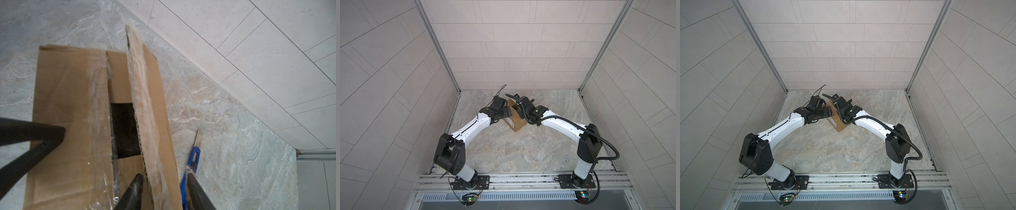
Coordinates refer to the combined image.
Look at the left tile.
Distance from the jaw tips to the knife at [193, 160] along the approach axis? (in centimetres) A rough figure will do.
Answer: About 16 cm
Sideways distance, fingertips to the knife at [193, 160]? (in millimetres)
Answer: 87 mm to the right
